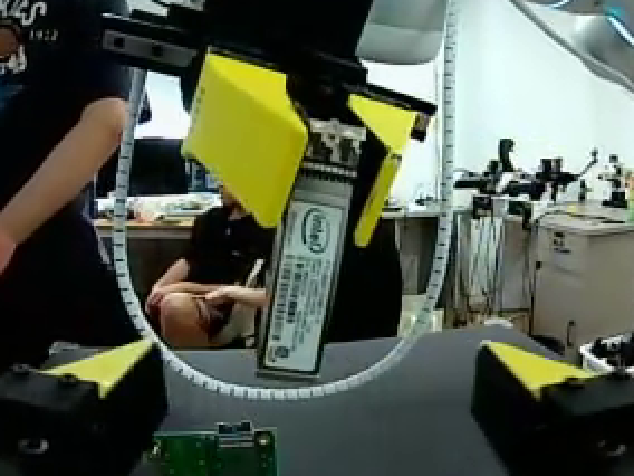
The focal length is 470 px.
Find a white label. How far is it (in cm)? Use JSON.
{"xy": [311, 224], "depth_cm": 9.4}
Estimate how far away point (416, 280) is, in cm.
274.2
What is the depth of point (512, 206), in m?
2.175
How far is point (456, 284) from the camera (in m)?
2.573
